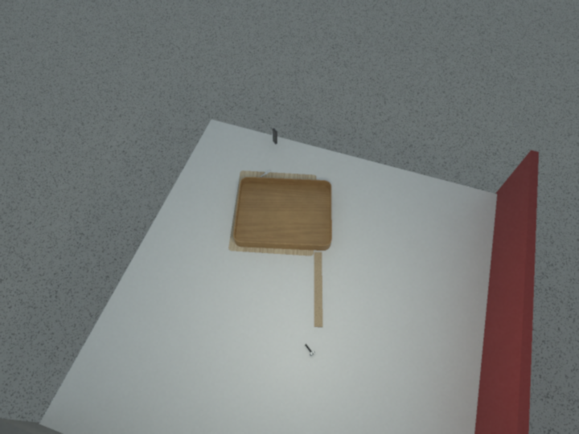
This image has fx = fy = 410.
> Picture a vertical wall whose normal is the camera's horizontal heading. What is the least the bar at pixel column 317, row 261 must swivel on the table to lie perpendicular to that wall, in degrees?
1
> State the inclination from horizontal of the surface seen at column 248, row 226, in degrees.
0
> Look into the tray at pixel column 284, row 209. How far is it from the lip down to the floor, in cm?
2.8
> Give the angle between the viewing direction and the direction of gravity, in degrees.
30
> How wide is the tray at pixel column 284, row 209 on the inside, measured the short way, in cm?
20.7
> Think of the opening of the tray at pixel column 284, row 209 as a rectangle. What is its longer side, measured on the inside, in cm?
26.0
